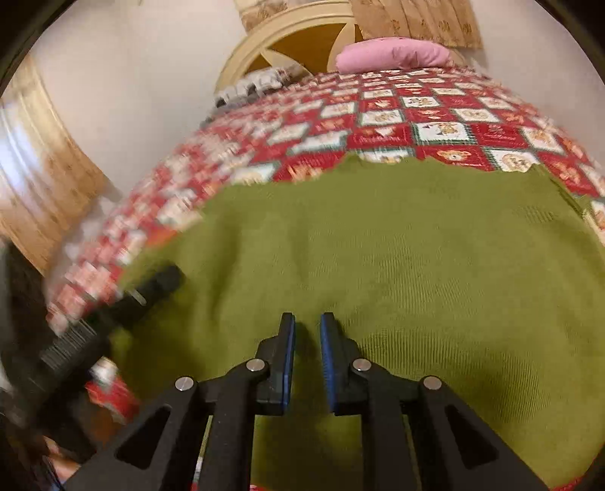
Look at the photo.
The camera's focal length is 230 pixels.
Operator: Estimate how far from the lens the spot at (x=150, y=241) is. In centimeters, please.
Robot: I'd estimate 34.2 centimeters.
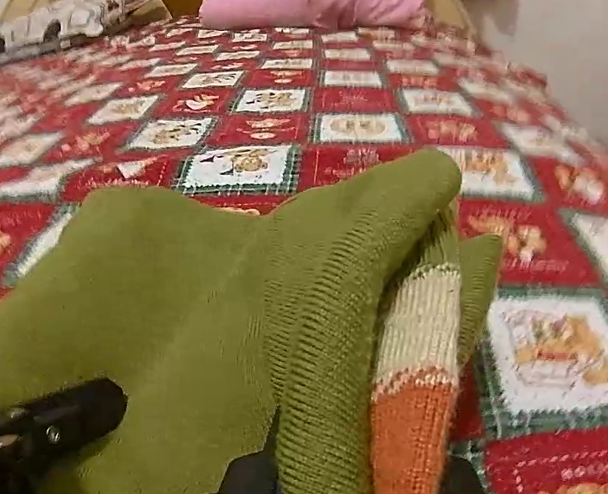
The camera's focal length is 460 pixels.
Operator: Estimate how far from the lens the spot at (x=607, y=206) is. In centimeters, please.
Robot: I'd estimate 31.4 centimeters.
